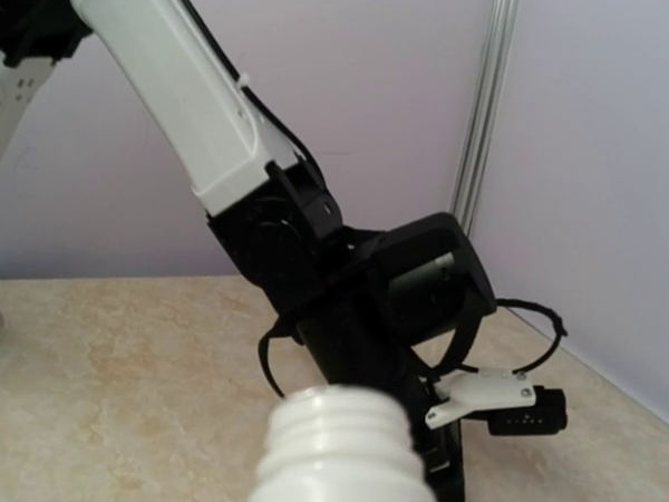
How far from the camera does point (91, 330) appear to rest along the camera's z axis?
0.600m

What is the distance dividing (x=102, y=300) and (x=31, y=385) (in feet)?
0.633

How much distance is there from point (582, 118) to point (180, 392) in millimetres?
632

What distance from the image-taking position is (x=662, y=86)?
0.628 meters

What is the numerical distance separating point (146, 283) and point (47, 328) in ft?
0.554

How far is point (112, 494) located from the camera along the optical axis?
386 mm

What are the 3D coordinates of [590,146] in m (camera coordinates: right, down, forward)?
(0.352, -0.144, 0.738)

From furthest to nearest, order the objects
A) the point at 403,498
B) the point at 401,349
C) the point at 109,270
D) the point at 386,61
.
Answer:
1. the point at 386,61
2. the point at 109,270
3. the point at 401,349
4. the point at 403,498

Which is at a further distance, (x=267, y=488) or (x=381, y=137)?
(x=381, y=137)

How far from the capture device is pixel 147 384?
1.728 feet

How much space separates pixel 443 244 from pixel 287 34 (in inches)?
21.09

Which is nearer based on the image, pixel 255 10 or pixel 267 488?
pixel 267 488

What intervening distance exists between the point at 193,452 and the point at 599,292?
1.842 feet

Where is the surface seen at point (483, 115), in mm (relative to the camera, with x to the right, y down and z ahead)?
(249, -227, 924)

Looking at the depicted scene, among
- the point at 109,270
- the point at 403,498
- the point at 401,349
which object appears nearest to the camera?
the point at 403,498

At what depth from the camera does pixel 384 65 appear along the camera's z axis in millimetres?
839

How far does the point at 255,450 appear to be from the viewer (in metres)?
0.465

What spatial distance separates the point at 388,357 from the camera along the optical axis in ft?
1.181

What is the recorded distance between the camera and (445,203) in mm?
989

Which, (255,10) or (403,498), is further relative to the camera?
(255,10)

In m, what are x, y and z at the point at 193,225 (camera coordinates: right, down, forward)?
(-0.204, -0.036, 0.811)

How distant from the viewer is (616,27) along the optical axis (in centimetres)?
68.8

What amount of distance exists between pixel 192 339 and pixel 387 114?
0.468 m
